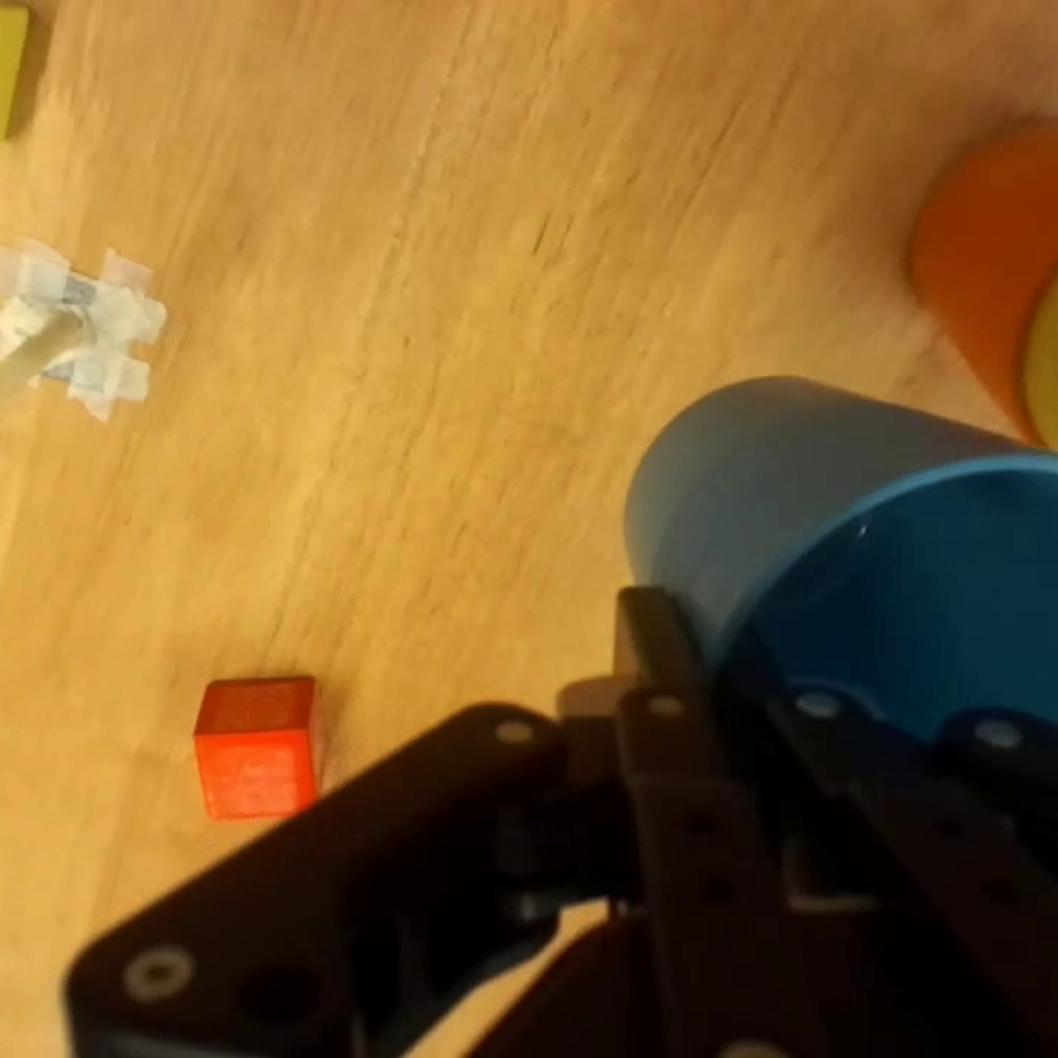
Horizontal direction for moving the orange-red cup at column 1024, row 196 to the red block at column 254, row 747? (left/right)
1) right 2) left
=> 2)
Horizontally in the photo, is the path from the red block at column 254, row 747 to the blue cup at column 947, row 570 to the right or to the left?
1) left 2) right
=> 2)
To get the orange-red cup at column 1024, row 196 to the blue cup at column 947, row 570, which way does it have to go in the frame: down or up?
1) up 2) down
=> 2)
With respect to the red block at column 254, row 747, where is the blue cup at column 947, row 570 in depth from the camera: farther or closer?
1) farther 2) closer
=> 2)
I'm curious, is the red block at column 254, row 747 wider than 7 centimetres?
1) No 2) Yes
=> 1)
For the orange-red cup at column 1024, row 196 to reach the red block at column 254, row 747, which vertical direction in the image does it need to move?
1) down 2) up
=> 1)
